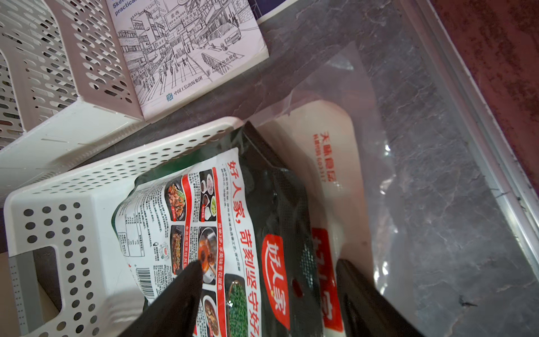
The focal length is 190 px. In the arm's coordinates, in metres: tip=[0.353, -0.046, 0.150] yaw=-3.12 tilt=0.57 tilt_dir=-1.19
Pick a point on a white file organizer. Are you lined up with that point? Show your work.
White file organizer: pixel (59, 212)
Spot straight below the gripper: (274, 258)
Offset right in the picture ≈ -0.302 m
Offset up in the picture ≈ 0.002 m
Picture right, in the arm's axes = (cos(yaw), sin(yaw)) = (cos(-3.12), sin(-3.12)) = (-1.000, -0.022)
Picture up, in the arm's axes = (-sin(yaw), cos(yaw)) = (0.022, -1.000)
Move = offset right · picture right + offset up · picture up = -0.302 · (-1.000, -0.022) + 0.002 · (0.022, -1.000) = (0.302, 0.005) m
Target = tip + move = (0.353, -0.046) + (0.302, 0.005) = (0.655, -0.041) m
Distance to move = √(0.302² + 0.005²) = 0.302 m
Lined up (within 0.02 m)? 0.302 ≥ 0.02, so no
